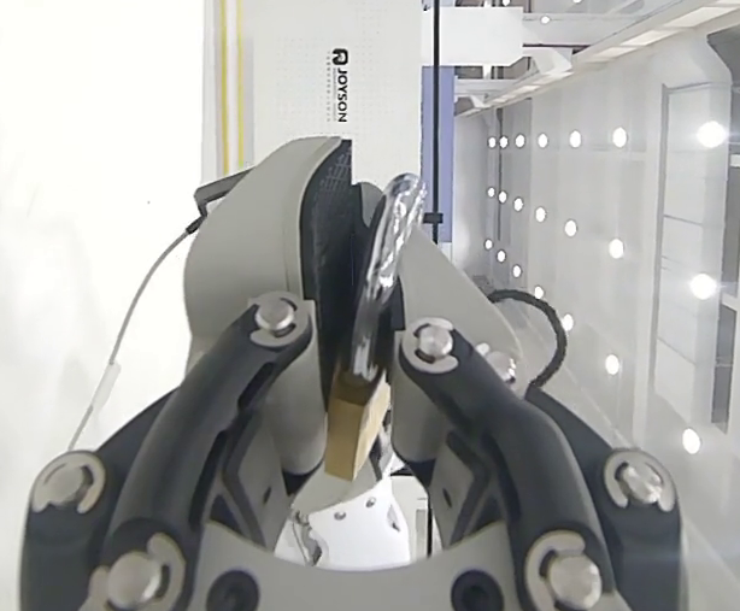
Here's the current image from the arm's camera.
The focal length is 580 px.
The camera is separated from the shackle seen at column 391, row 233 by 11.9 centimetres.
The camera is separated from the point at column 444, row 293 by 11.6 centimetres.
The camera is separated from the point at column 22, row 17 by 30.5 centimetres.
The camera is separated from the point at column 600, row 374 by 653.9 centimetres.
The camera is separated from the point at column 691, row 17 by 451.0 centimetres.
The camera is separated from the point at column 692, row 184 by 518.7 centimetres.
